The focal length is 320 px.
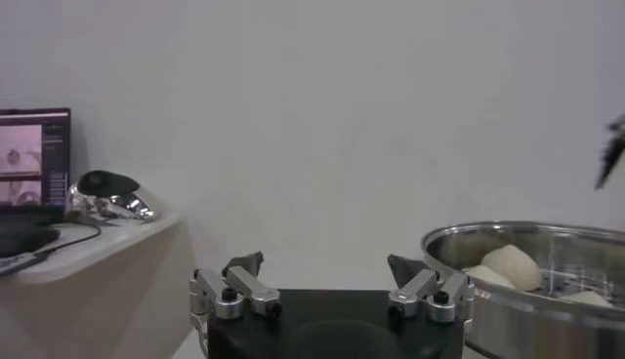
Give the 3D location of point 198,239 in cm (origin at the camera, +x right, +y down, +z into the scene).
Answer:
(-27.8, 14.1, 77.2)

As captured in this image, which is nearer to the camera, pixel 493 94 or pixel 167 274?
pixel 493 94

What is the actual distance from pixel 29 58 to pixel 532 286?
1130mm

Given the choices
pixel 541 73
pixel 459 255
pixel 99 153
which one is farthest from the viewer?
pixel 99 153

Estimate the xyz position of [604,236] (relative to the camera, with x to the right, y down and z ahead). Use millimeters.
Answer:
(390, 75, 428)

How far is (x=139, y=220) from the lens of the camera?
68.7 cm

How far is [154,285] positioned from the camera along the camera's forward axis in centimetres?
79.5

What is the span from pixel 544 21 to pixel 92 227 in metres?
1.005

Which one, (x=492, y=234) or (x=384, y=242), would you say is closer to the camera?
(x=492, y=234)

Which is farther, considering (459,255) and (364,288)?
(364,288)

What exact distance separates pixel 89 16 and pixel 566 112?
1078 millimetres

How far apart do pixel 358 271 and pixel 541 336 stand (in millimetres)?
497

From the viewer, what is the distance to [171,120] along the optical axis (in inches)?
29.44

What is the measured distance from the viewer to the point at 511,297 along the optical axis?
27.1 cm

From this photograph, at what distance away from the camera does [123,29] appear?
738mm

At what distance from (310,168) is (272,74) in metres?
0.223

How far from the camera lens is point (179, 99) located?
0.740 meters

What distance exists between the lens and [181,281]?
2.587 feet

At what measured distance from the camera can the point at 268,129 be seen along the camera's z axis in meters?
0.726

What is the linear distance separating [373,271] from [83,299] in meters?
0.742

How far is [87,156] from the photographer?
0.782m

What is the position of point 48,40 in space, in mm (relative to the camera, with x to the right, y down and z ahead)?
(-636, -336, 761)

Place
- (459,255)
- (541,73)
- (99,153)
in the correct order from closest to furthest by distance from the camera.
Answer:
1. (459,255)
2. (541,73)
3. (99,153)
